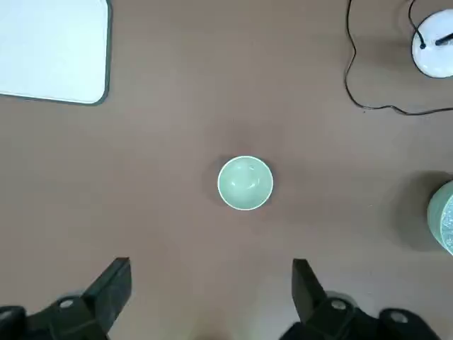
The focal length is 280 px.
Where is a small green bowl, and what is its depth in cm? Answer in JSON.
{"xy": [244, 180], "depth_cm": 63.8}
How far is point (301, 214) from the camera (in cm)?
66.2
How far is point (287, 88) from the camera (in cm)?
61.9
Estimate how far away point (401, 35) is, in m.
0.600
